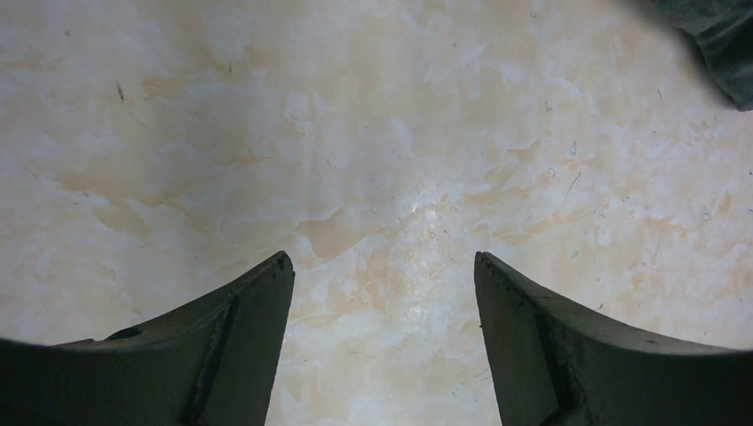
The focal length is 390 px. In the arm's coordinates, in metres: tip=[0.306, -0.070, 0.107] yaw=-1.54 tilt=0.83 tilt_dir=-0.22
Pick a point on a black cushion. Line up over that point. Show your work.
Black cushion: pixel (723, 45)
Spot straight below the gripper: (344, 234)
Error right in the picture: about 0.268 m
Error up in the picture: about 0.131 m
Picture right, in the arm's axes = (cos(yaw), sin(yaw)) = (cos(-1.54), sin(-1.54)) = (0.031, -1.000)
Picture up, in the arm's axes = (-sin(yaw), cos(yaw)) = (1.000, 0.031)
Move = error right * picture right + error up * picture up = 0.268 * (0.031, -1.000) + 0.131 * (1.000, 0.031) = (0.139, -0.264) m
Goal = tip + move = (0.306, -0.070) + (0.139, -0.264) = (0.445, -0.334) m
Distance to move = sqrt(0.139^2 + (-0.264)^2) = 0.298 m
Lined up to begin with (within 0.02 m)? 0.298 >= 0.02, so no
